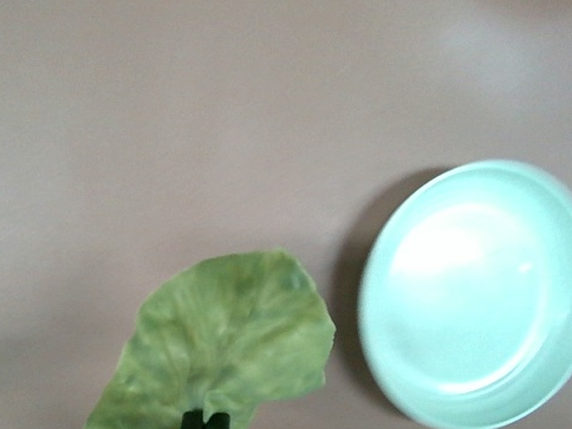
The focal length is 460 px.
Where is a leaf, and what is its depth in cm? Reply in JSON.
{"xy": [232, 337], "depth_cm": 16.1}
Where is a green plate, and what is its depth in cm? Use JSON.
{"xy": [481, 292], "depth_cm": 35.5}
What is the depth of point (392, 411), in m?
0.358
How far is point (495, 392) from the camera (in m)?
0.363
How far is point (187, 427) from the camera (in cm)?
15.1
